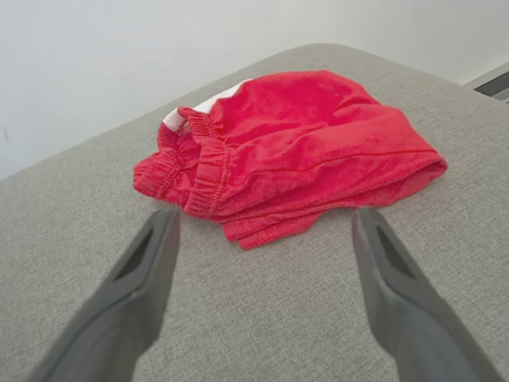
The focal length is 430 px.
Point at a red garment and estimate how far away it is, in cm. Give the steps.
Location: (297, 150)
Endpoints: (149, 196), (404, 115)
Size in the image = sqrt((404 - 149)^2 + (196 - 115)^2) = 268 px
Physical size: about 16.9 cm
Depth = focal length * physical size / size in the image = 430 * 16.9 / 268 = 27.1 cm
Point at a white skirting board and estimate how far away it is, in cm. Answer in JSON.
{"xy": [494, 72], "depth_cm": 90.0}
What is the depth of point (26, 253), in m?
0.307
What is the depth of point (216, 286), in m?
0.246
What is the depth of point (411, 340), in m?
0.077
